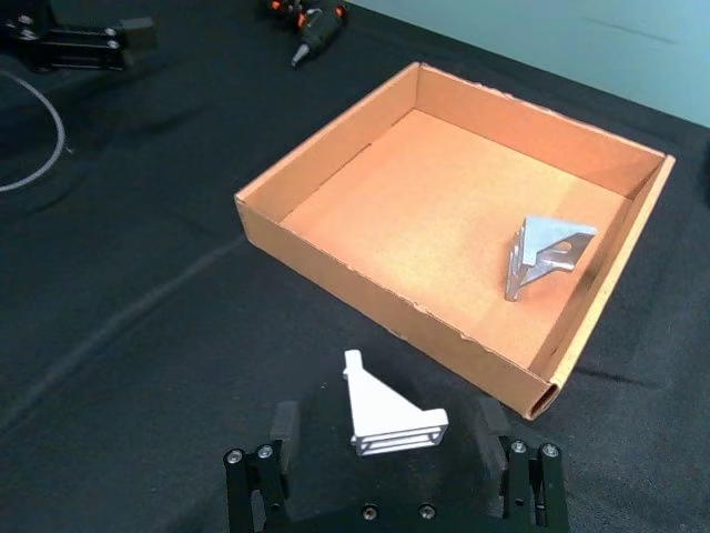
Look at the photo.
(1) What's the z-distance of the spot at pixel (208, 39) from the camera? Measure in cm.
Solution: It's about 46.2 cm away.
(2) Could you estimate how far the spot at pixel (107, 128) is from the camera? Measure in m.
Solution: Estimated at 0.365 m.
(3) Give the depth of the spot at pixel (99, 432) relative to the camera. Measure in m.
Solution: It's roughly 0.213 m from the lens.
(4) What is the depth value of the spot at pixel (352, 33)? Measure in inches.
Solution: 18.5 in, roughly.
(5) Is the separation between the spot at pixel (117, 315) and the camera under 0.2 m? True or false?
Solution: False.
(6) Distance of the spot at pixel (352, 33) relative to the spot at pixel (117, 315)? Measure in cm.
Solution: Looks like 38.0 cm.
